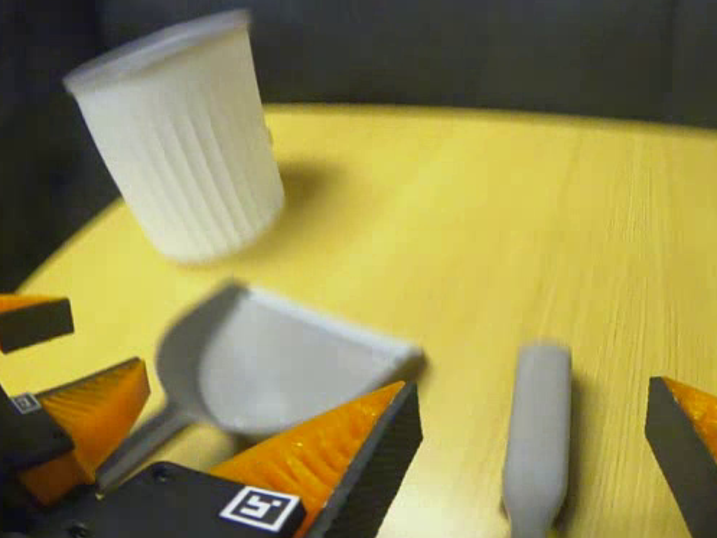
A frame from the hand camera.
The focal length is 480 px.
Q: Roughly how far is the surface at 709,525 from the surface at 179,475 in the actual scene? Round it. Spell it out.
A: Twelve centimetres
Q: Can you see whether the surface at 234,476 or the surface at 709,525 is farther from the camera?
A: The surface at 234,476
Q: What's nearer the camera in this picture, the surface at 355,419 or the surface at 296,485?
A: The surface at 296,485
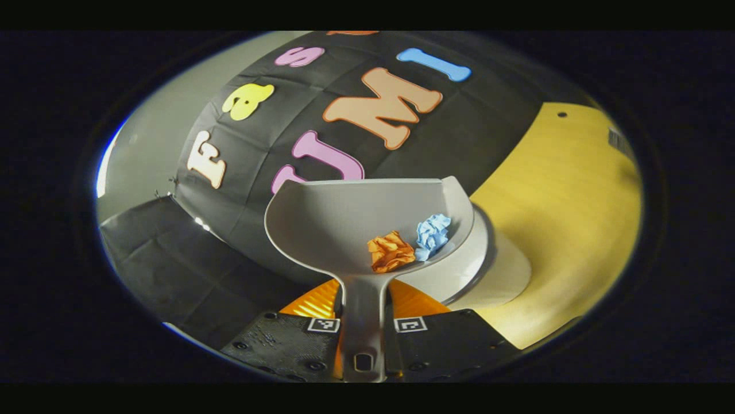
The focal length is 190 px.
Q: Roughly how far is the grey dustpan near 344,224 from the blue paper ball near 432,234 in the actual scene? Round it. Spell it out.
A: Eight centimetres
